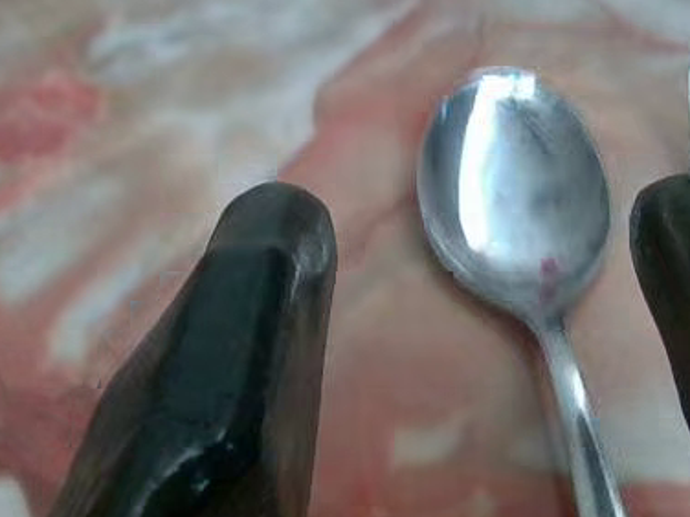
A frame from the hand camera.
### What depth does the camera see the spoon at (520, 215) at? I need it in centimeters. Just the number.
15.2

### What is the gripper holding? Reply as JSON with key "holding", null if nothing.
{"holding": null}

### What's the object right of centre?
A metal spoon

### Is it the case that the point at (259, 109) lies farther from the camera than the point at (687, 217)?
yes

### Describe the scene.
A shiny silver spoon lies on a surface with a blurry red, pink, beige and white pattern. Two dark gripper fingers are visible, one on the left and one at the right edge, with the spoon between them.

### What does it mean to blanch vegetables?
Boil briefly, then cool in ice water

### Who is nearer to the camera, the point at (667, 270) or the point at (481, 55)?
point at (667, 270)

